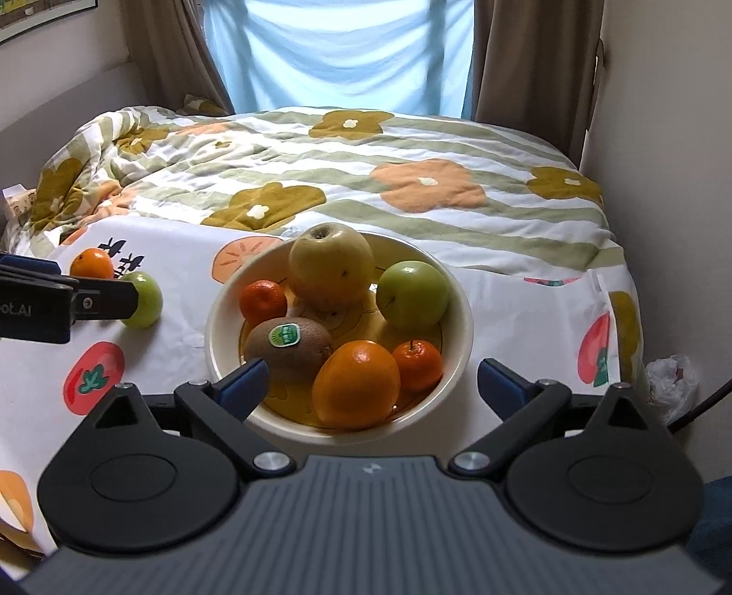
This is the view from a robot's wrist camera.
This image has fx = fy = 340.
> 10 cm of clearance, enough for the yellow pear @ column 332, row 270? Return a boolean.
True
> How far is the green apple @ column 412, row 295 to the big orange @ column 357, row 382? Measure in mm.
81 mm.
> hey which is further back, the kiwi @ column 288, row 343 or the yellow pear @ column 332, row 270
The yellow pear.
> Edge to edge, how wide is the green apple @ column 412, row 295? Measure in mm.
56 mm.
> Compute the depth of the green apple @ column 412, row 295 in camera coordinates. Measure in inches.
9.6 in.
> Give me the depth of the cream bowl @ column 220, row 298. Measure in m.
0.258 m.
